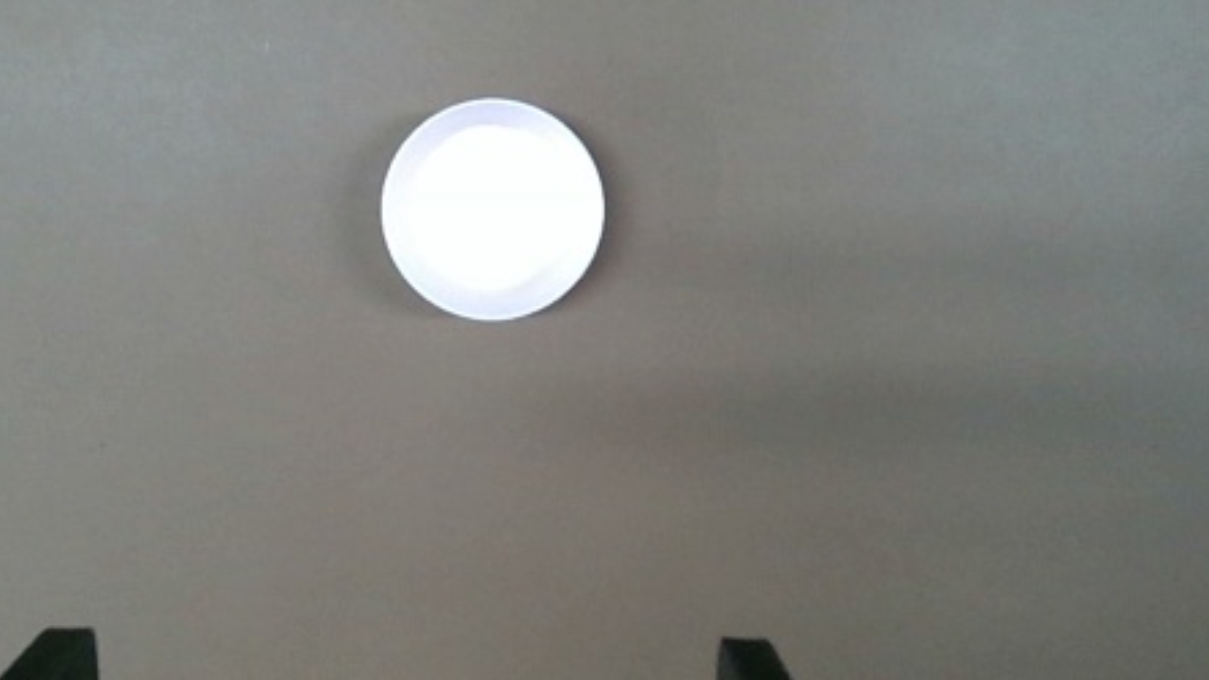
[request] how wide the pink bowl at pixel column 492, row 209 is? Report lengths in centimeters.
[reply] 12.5
